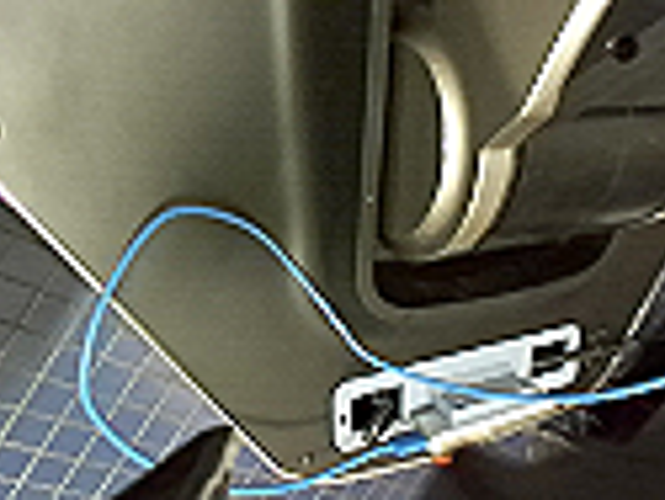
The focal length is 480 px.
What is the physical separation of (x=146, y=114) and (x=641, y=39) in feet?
0.669

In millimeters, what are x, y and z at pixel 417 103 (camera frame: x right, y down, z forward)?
(39, -68, 227)

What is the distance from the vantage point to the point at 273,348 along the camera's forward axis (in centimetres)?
29.1

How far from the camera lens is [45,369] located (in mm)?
561

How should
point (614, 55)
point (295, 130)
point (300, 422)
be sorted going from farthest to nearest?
point (300, 422)
point (295, 130)
point (614, 55)

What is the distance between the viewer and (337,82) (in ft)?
0.802

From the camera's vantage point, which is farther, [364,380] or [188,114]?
[364,380]

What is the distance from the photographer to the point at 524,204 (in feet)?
0.744

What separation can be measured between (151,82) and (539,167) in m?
0.185

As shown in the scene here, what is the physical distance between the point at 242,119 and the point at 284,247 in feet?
0.245

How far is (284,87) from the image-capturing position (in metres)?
0.253

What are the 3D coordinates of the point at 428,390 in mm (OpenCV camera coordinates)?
(69, 102, 345)

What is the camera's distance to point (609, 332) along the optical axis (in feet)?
1.369

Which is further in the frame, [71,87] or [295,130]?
[295,130]

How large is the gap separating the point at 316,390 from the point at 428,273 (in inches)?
4.34

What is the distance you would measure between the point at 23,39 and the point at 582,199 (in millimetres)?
270

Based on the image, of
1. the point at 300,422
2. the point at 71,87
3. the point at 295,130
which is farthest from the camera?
the point at 300,422

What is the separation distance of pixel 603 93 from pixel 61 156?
0.760 feet

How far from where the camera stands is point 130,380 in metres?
0.612

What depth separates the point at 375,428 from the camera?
0.315m

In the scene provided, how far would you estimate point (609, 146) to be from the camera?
230 mm

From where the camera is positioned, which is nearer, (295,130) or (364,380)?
(295,130)

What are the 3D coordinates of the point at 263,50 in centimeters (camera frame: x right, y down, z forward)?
(-3.6, -10.3, 24.7)
